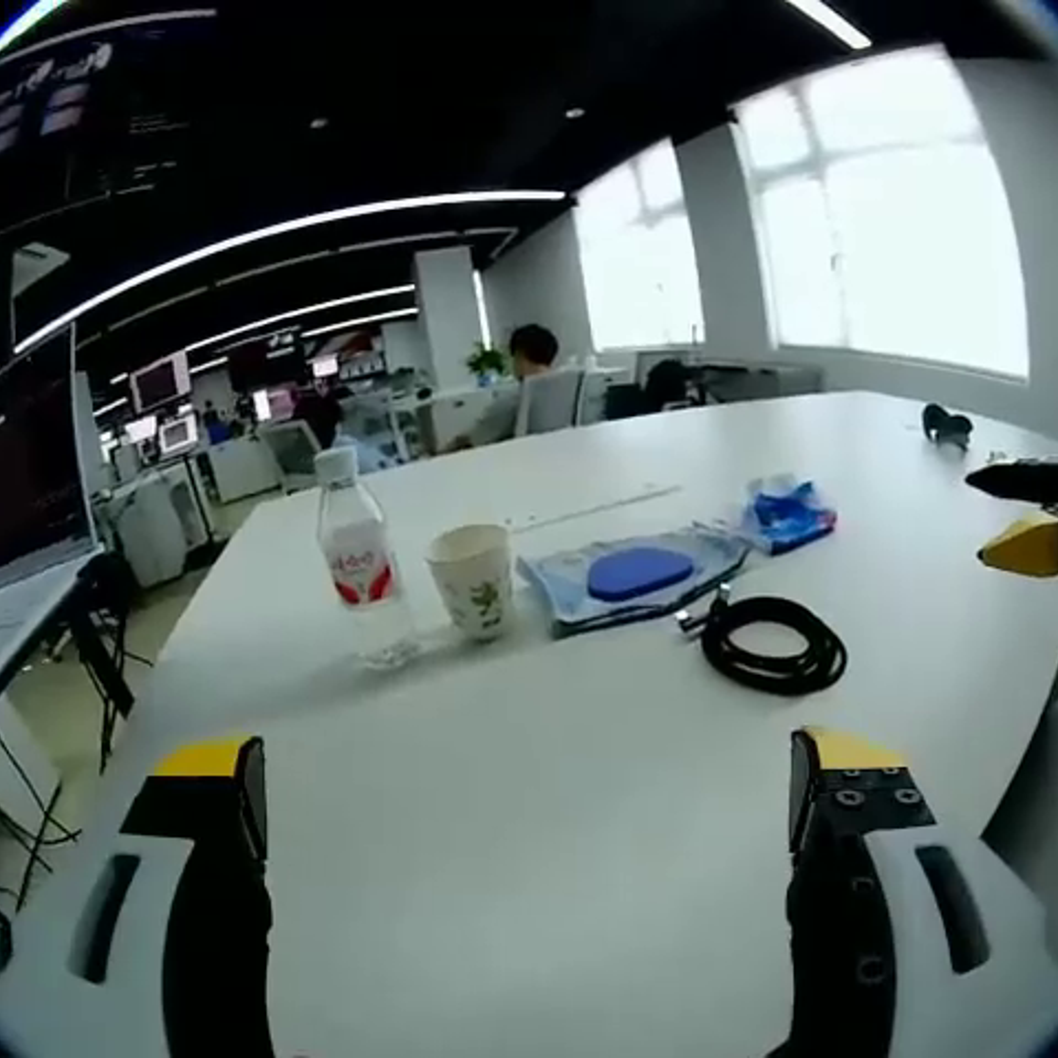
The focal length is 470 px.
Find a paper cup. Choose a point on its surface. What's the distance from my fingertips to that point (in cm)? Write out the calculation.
Where the fingertips would meet: at (503, 723), depth: about 12.4 cm
Paper cup: at (470, 560), depth: about 34.9 cm
Forward = object depth - fingertip depth = 34.9 - 12.4 = 22.5 cm
Right of the fingertips: about -2.9 cm
Down from the fingertips: about -3.8 cm
Distance = sqrt(forward^2 + right^2 + down^2) = sqrt(22.5^2 + (-2.9)^2 + (-3.8)^2) = 23.0 cm
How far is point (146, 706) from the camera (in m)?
0.334
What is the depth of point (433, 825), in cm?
22.1
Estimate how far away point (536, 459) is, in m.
0.940
